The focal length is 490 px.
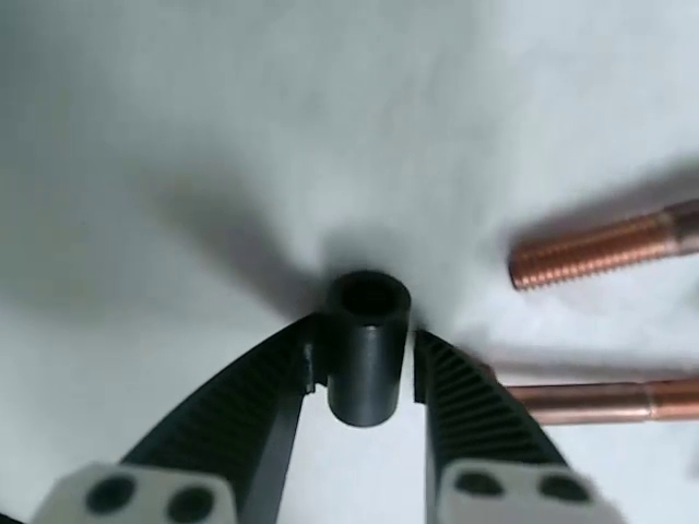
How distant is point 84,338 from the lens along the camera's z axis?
0.397 ft

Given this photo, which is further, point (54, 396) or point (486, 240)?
point (54, 396)

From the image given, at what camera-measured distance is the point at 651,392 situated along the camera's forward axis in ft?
0.37

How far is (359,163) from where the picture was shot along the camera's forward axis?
8.8 centimetres

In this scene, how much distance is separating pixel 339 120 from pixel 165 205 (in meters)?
0.04

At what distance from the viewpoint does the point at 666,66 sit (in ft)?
0.25

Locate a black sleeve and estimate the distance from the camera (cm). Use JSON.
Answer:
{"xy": [368, 350], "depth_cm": 10.6}

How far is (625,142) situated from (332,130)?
4.9cm

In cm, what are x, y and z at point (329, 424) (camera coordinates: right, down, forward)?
(-0.8, 4.5, 13.7)

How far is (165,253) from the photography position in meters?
0.10

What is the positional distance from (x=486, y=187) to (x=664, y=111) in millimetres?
30

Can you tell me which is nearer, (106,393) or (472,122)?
(472,122)

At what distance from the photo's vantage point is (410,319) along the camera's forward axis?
0.11m

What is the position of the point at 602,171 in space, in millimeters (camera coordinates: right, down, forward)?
(43, -16, 86)

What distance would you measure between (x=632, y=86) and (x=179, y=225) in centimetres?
8.4

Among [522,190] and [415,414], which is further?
[415,414]

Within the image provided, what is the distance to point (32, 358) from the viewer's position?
0.13 metres

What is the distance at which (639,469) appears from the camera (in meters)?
0.14

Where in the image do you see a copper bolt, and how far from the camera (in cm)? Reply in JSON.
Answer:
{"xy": [596, 252], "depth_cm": 8.8}
